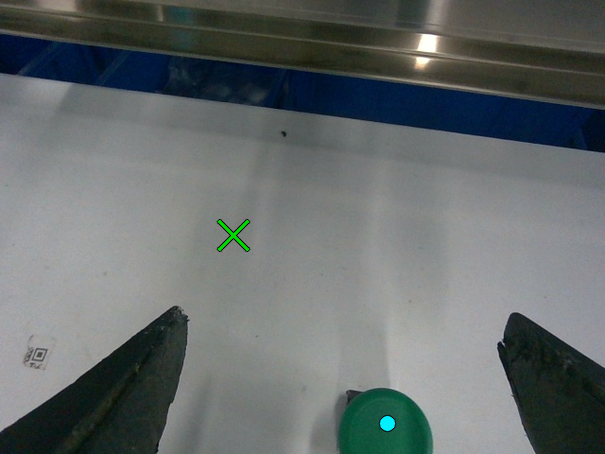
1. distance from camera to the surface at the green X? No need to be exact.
0.28 m
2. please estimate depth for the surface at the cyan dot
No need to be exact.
0.15 m
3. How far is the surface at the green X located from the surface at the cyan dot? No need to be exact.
0.17 m
